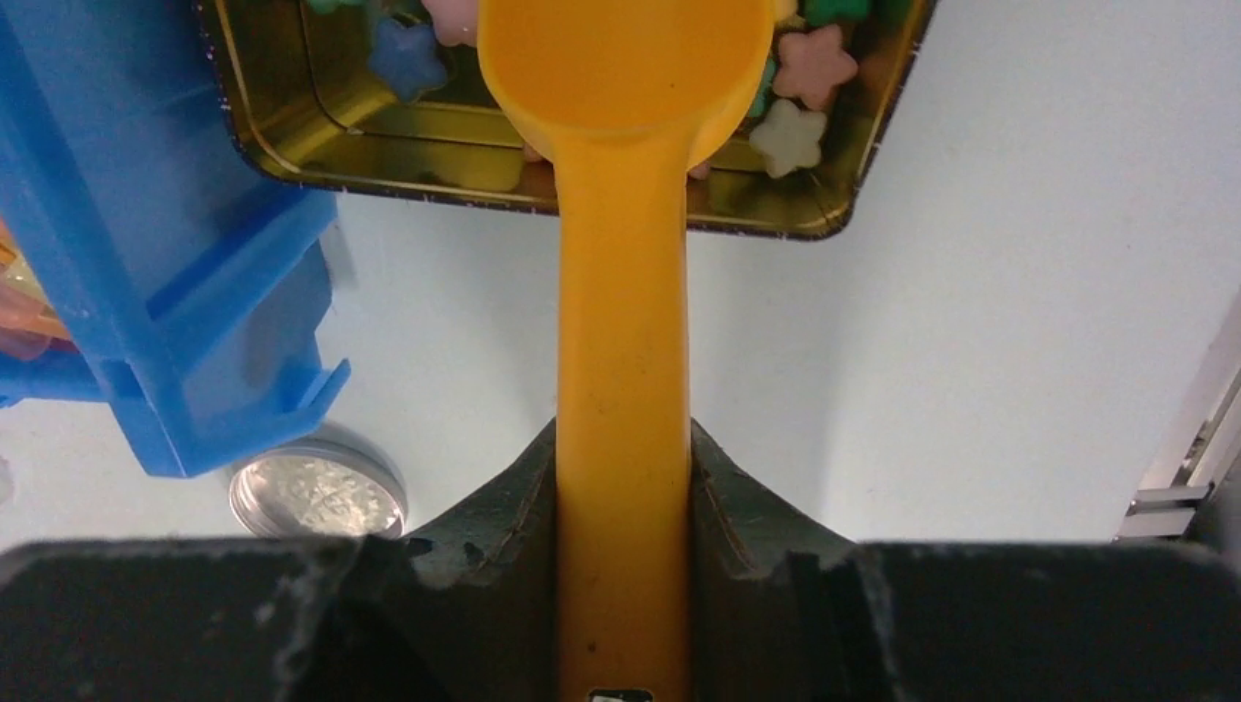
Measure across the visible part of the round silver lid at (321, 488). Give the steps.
Physical size ≈ 9.0 cm
Edge pixels: (230, 488), (401, 488)
Size in the image = 401 − 230 = 171 px
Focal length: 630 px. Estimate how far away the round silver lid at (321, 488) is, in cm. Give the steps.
Distance from the camera = focal length × physical size ÷ size in the image = 630 × 9.0 ÷ 171 = 33.2 cm
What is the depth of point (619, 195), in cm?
10.5
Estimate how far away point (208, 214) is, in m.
0.170
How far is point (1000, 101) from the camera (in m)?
0.205
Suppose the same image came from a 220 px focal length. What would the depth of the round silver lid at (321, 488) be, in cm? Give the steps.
Distance from the camera = focal length × physical size ÷ size in the image = 220 × 9.0 ÷ 171 = 11.6 cm
